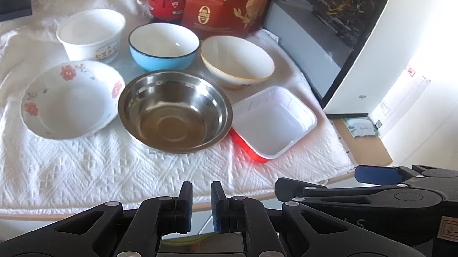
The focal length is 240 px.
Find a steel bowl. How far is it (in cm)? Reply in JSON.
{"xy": [173, 111], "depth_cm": 41.4}
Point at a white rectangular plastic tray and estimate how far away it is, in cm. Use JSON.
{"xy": [272, 118], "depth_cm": 45.1}
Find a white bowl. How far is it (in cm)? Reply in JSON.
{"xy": [90, 34], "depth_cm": 49.5}
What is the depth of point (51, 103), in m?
0.37
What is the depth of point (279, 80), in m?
0.53
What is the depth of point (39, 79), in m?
0.36
